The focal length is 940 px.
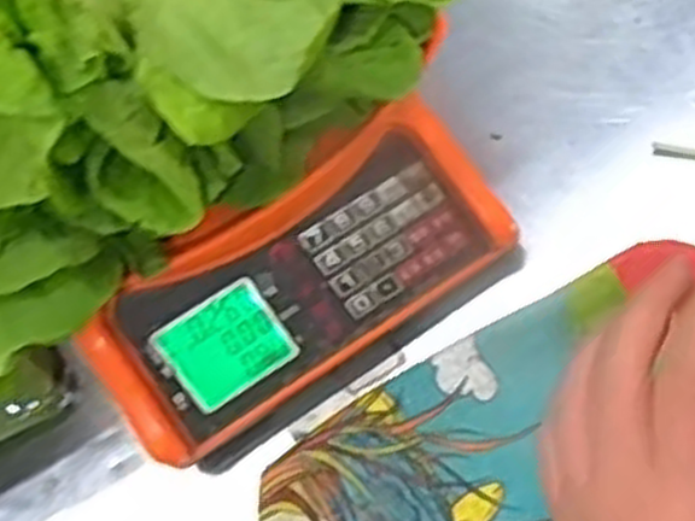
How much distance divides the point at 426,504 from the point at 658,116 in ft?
0.938

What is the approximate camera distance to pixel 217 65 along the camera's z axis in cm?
47.1

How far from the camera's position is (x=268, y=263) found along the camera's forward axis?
1.874 ft

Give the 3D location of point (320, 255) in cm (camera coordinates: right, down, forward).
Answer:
(-1.2, -0.4, 57.2)

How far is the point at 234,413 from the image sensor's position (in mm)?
588

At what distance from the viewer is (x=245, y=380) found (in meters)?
0.585

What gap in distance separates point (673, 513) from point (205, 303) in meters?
0.355

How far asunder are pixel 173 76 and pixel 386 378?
8.73 inches

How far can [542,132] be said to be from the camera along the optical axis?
24.52 inches

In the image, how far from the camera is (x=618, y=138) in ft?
2.004

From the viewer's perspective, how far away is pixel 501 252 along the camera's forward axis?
57.7 cm

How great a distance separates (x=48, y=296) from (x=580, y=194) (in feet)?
1.014

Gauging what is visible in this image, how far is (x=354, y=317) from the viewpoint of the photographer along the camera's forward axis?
58.1 centimetres

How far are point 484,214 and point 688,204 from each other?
13.8 cm

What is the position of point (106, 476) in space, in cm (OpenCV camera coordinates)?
(-12.9, 12.2, 63.2)

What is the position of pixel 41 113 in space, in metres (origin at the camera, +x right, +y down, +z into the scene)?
(-0.120, -0.063, 0.439)

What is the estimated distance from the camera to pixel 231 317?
1.898 ft

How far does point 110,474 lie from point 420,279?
0.212 m
